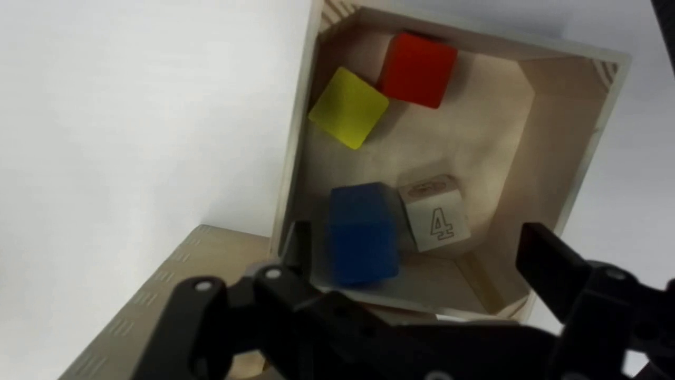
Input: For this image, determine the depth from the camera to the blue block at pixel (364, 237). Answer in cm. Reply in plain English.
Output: Roughly 18.2cm from the viewpoint.
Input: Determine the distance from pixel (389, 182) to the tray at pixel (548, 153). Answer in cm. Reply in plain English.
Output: The distance is about 8.5cm.
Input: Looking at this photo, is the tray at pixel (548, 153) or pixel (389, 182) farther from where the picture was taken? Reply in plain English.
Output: Pixel (389, 182) lies farther out.
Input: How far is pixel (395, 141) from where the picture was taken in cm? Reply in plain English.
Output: Roughly 22.6cm.
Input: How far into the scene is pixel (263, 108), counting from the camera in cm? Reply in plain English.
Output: It's 22.1cm away.
